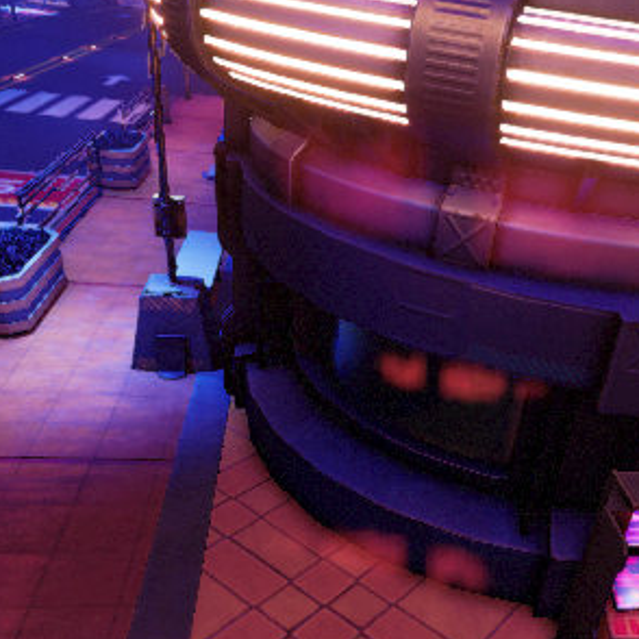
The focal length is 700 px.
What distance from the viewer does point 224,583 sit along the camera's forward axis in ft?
20.5

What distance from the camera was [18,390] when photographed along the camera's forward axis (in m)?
9.27

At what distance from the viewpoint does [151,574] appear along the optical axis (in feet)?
20.7

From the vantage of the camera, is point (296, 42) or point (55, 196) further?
point (55, 196)

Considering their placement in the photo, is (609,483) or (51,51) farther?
(51,51)

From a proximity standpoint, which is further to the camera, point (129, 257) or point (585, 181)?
point (129, 257)

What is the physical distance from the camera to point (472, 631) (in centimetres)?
571

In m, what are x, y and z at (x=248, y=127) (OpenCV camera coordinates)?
(-0.68, -1.95, 8.20)

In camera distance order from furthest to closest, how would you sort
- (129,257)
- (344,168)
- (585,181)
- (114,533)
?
(129,257) → (114,533) → (344,168) → (585,181)

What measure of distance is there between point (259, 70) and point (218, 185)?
10.1 feet

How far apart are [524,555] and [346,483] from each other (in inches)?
72.6

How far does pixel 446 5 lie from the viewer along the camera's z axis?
13.9ft

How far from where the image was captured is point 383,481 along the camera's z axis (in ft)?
21.6

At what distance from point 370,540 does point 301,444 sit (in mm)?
1252

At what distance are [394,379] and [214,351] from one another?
4031 mm

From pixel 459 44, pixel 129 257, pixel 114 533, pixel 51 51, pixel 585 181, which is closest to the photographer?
pixel 459 44

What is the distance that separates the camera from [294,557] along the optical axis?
658 centimetres

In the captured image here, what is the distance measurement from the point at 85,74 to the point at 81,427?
27.8 meters

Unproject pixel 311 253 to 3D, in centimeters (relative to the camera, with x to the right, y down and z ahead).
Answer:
(-3, -50, 615)

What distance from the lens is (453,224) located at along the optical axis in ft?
17.7

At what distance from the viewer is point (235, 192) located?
800 centimetres

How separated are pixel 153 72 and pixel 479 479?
5.92 metres

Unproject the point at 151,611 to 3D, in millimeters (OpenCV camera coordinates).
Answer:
(-1446, 2539, 5911)
